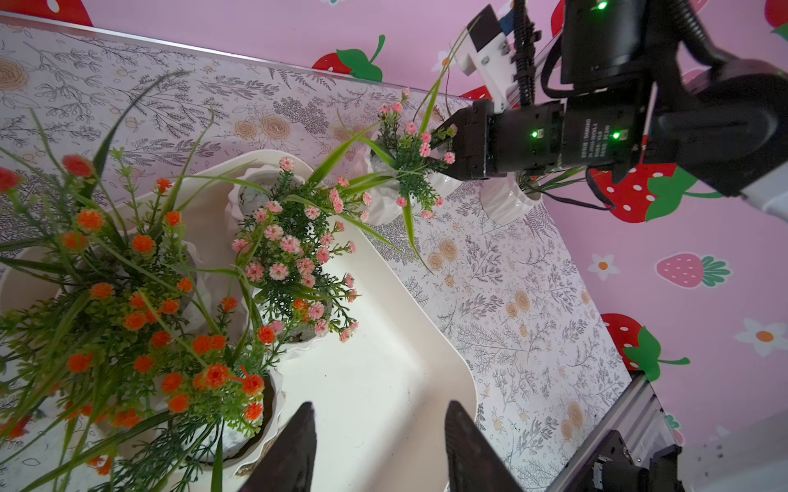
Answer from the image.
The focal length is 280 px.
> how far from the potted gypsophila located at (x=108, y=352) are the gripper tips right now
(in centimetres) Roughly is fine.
15 cm.
